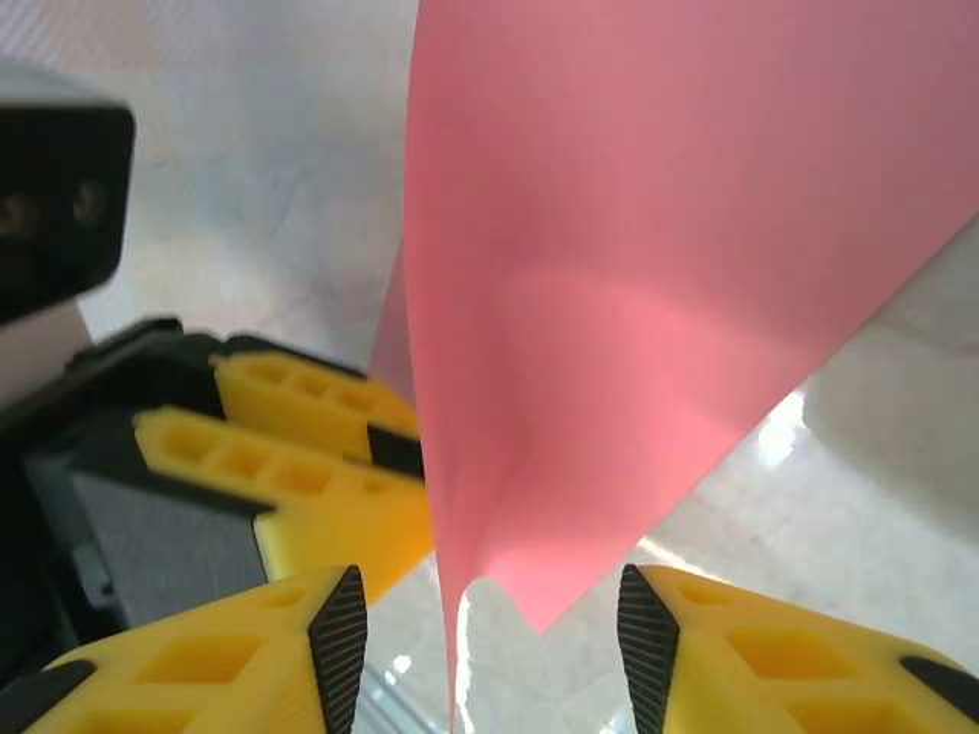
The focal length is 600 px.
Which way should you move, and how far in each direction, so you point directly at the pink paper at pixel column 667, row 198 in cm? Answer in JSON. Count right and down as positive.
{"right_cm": 3.1, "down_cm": -5.3}
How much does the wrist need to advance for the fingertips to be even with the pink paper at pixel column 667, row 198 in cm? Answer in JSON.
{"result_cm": 4.1}
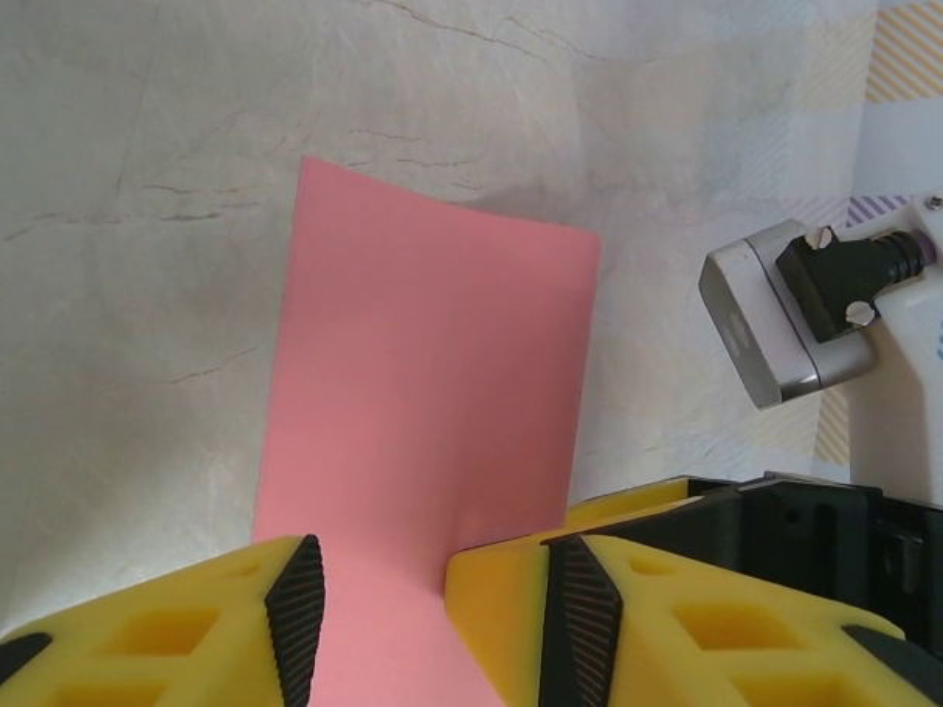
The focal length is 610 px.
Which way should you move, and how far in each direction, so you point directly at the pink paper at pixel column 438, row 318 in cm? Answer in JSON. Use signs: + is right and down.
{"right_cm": -0.1, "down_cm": -1.1}
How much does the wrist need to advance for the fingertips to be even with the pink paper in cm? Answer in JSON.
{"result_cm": 6.9}
